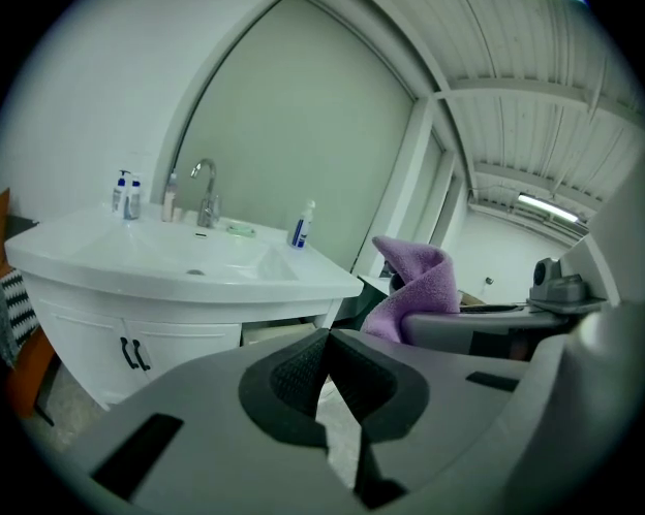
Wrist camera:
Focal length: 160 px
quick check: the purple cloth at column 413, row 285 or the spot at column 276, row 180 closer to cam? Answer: The purple cloth at column 413, row 285
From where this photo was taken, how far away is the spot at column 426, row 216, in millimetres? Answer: 1945 mm
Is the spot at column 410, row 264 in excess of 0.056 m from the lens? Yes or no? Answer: Yes
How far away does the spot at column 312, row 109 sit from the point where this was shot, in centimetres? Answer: 74.8 cm
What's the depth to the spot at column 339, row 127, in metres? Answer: 0.888 m
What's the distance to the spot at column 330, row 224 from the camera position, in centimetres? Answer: 121.0 cm
